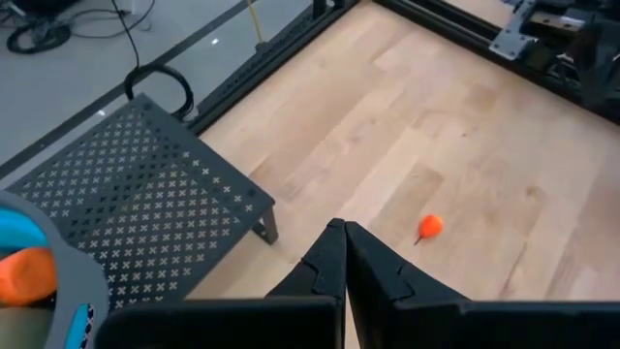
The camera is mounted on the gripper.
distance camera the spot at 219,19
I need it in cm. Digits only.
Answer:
192.7
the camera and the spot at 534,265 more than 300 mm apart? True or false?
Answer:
true
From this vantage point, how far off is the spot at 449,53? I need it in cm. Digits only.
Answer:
60.6
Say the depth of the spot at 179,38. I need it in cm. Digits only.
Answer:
184.7
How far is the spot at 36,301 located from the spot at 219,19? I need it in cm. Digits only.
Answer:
204.5
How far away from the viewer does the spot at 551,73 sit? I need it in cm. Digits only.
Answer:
56.6
